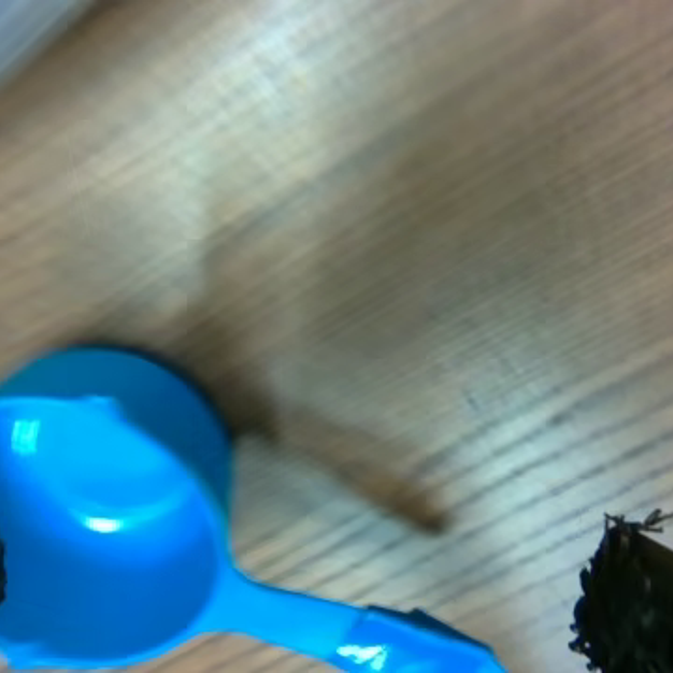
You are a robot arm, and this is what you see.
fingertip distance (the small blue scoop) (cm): 12
